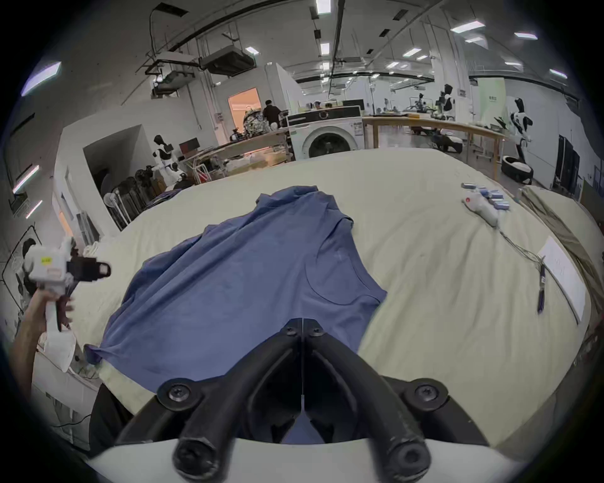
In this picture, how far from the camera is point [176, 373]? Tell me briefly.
About 17.3 centimetres.
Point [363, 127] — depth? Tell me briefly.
115.4 centimetres.
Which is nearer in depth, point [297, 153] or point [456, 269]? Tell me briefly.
Point [456, 269], by the look of it.
